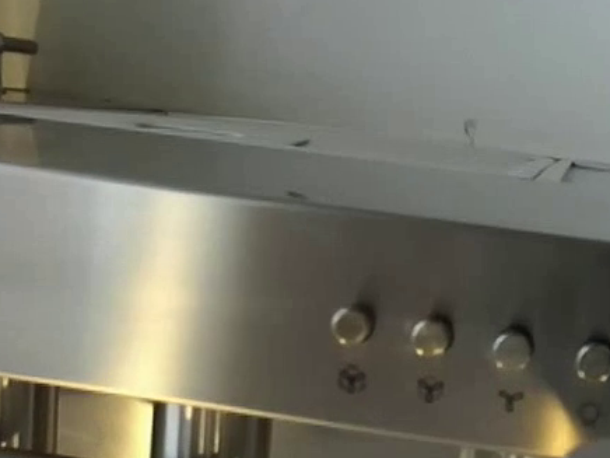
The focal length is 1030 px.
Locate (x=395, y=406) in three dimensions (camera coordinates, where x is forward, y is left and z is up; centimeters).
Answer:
(22.1, -2.0, -3.9)

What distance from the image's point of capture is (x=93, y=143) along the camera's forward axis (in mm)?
311

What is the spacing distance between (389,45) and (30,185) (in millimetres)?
484

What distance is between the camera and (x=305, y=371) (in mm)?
226

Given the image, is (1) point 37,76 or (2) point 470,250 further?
(1) point 37,76

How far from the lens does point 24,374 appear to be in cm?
24.5

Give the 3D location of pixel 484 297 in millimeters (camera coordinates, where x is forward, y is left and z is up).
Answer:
(213, -38, -14)

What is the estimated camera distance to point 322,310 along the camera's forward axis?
0.732 ft

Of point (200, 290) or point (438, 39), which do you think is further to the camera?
point (438, 39)

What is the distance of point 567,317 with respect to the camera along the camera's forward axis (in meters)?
0.209

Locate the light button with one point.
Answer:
(596, 360)

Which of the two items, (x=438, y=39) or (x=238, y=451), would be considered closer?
(x=238, y=451)

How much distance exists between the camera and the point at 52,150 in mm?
283

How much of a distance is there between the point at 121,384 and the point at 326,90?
490 mm

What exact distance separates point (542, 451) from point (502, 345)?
26 millimetres

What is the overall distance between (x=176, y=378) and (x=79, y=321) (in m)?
0.026

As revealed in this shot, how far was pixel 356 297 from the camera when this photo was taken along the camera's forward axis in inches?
8.70

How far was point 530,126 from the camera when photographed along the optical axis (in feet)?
2.199
